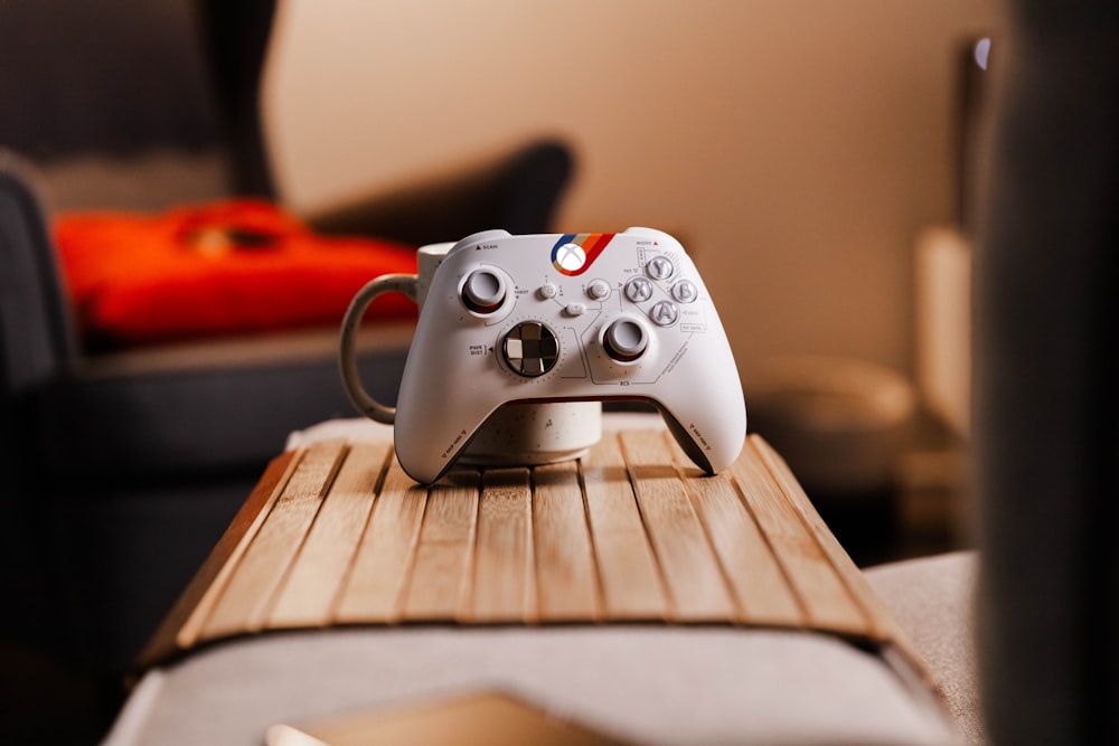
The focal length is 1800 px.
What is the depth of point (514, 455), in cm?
92.1
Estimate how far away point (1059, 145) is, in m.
0.645
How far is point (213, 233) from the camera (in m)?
1.777
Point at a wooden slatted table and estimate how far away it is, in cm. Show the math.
Location: (525, 547)
Endpoints: (212, 553), (838, 547)
Size in pixels = √((838 − 212)² + (553 − 547)²) = 626 px
True size ≈ 27.9 cm
Depth = focal length × true size / size in pixels = 1800 × 27.9 / 626 = 80.2 cm
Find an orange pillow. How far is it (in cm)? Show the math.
Location: (215, 273)
Endpoints: (64, 273), (413, 270)
Size in pixels = √((413 − 64)² + (273 − 270)²) = 349 px
True size ≈ 31.8 cm
Depth = focal length × true size / size in pixels = 1800 × 31.8 / 349 = 164.0 cm
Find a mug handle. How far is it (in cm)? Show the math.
Location: (351, 341)
Endpoints: (357, 409), (382, 275)
Size in pixels = √((382 − 357)² + (409 − 275)²) = 136 px
True size ≈ 7.4 cm
Depth = focal length × true size / size in pixels = 1800 × 7.4 / 136 = 97.9 cm
